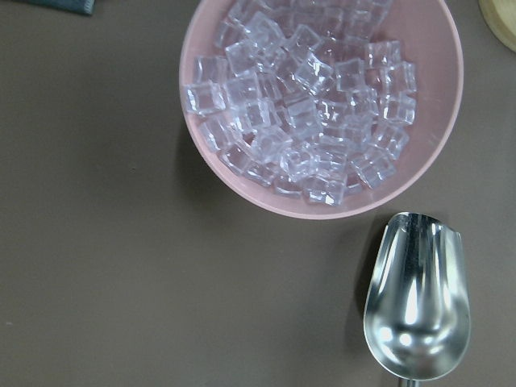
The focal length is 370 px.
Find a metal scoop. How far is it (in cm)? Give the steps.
Location: (416, 314)
Opposite edges: (367, 299), (468, 299)
Size in the image = 468 - 367 = 101 px
Actual size ≈ 9.6 cm
Distance from the camera = focal length × actual size / size in the image = 370 × 9.6 / 101 = 35.2 cm
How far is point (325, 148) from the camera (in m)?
0.30
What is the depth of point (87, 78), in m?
0.36
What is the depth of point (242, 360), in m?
0.38
